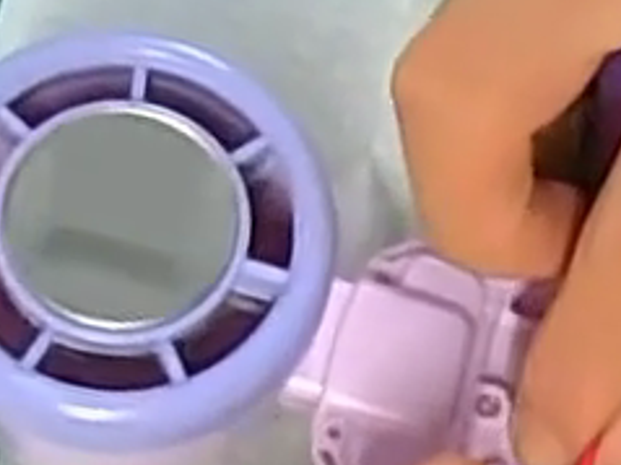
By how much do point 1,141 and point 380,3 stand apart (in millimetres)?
88

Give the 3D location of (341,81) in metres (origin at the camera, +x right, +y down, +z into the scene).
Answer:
(0.005, -0.026, 0.282)

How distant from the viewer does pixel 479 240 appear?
0.215 metres

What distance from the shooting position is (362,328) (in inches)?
9.24

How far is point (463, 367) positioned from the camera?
0.773ft

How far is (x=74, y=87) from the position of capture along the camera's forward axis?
0.222 m

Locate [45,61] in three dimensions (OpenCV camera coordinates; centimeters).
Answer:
(-3.5, -2.3, 22.3)

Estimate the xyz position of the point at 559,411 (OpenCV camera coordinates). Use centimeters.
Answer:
(3.3, 2.4, 21.5)

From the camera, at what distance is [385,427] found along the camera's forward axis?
0.233 metres

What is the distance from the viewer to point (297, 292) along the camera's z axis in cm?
21.7

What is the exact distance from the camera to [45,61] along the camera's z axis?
0.223 meters

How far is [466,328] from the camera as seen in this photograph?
236 mm

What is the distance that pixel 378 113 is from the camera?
28.0 cm
